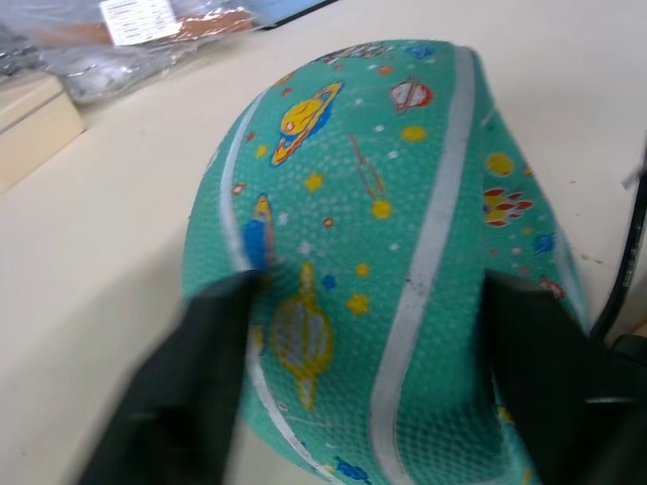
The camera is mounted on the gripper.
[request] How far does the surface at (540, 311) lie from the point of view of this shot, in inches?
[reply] 2.9 inches.
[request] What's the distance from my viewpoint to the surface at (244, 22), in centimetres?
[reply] 46.2 centimetres.
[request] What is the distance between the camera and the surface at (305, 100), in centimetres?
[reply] 10.9 centimetres.
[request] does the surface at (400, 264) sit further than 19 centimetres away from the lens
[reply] Nope.
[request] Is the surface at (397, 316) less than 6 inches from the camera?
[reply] Yep.
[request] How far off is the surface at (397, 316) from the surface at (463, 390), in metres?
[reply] 0.020 metres.
